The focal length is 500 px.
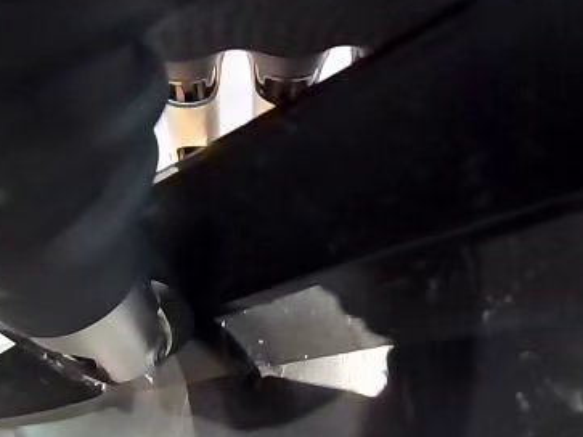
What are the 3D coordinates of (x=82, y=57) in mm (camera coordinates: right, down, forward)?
(-18, -14, 45)

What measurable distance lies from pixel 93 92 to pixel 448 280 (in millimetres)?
79

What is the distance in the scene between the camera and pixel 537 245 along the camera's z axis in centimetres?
9.9

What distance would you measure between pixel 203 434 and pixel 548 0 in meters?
0.10

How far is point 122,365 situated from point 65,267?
1.29 inches

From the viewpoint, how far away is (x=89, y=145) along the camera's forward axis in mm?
48

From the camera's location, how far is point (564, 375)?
97mm

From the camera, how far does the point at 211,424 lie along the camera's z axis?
4.17 inches

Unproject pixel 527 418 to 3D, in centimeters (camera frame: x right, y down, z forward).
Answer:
(4.3, 3.7, 9.4)

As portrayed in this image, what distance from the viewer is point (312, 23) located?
0.240 ft

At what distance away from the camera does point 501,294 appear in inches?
4.01

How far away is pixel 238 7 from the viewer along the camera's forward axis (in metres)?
0.07

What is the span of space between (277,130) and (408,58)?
0.03 metres

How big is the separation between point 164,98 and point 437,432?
81 millimetres

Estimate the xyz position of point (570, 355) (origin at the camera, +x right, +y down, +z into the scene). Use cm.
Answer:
(5.3, 2.7, 10.0)

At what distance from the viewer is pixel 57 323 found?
0.07 m

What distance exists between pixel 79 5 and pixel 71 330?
48 mm

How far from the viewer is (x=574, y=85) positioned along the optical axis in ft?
0.31
